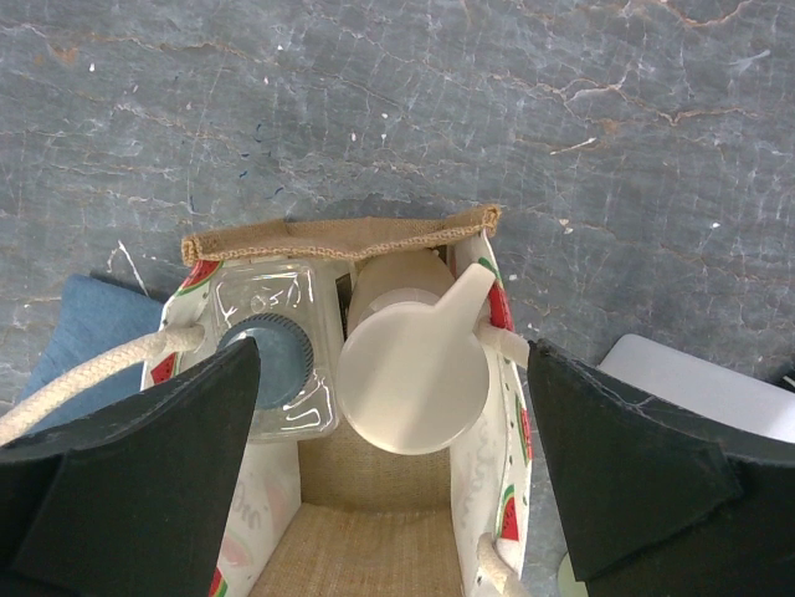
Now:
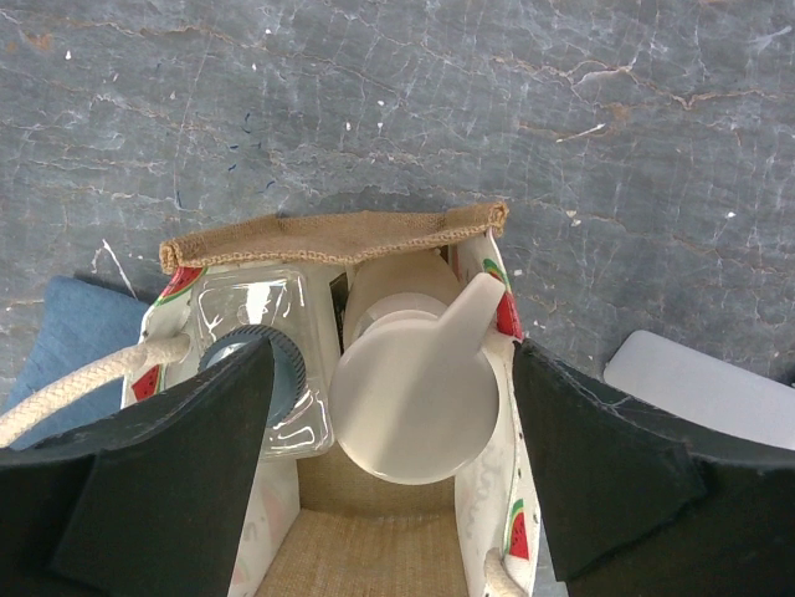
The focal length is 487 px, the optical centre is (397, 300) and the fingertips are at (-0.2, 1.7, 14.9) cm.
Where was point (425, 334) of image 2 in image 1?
[422, 318]
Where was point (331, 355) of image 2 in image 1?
[336, 343]
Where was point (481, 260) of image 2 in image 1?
[476, 259]
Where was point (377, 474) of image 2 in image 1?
[378, 444]
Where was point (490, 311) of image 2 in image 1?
[481, 298]
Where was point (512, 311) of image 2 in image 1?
[503, 305]
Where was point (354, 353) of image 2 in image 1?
[357, 338]
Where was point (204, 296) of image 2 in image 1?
[221, 287]
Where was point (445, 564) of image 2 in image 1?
[440, 554]
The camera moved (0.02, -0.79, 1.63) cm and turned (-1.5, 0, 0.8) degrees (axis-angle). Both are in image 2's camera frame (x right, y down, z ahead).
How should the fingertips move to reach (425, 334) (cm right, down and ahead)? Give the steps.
Match in image 1: (422, 318)
Lens distortion: small
With the camera's turn undone = (422, 318) rotated by (1.5, 0, -0.8) degrees = (422, 305)
Shift in y = 305 − 334 = -29 px
Pixels from centre = 305 − 300 = 5 px
Depth = (focal length × move down − pixels from centre × move ahead) ÷ shift = (487 × (-0.79) − 5 × 1.63) ÷ (-29) = (-384.73 − 8.15) ÷ (-29) = -392.88 ÷ (-29) = 13.5 cm
Right of the camera = (x − centre x) × depth ÷ focal length = (425 − 397) × 13.5 ÷ 487 = 0.8 cm
Down from the camera = (y − centre y) × depth ÷ focal length = (334 − 300) × 13.5 ÷ 487 = 0.9 cm
From the fingertips = (right, down, depth) − fingertips = (0.8, 0.9, 13.5) − (-0.2, 1.7, 14.9) = (1.0, -0.8, -1.4) cm
Between the fingers? maybe
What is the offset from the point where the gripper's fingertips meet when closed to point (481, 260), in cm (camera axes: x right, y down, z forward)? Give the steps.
Match in image 1: (476, 259)
Lens distortion: small
With the camera's turn undone = (476, 259) rotated by (1.5, 0, -0.8) degrees = (476, 245)
Shift in y = 245 − 260 = -15 px
Pixels from centre = 245 − 300 = -55 px
Depth = (focal length × move down − pixels from centre × move ahead) ÷ shift = (487 × (-0.79) − (-55) × 1.63) ÷ (-15) = (-384.73 − (-89.65)) ÷ (-15) = -295.08 ÷ (-15) = 19.7 cm
Right of the camera = (x − centre x) × depth ÷ focal length = (481 − 397) × 19.7 ÷ 487 = 3.4 cm
Down from the camera = (y − centre y) × depth ÷ focal length = (260 − 300) × 19.7 ÷ 487 = -1.6 cm
From the fingertips = (right, down, depth) − fingertips = (3.4, -1.6, 19.7) − (-0.2, 1.7, 14.9) = (3.6, -3.3, 4.8) cm
Between the fingers? no
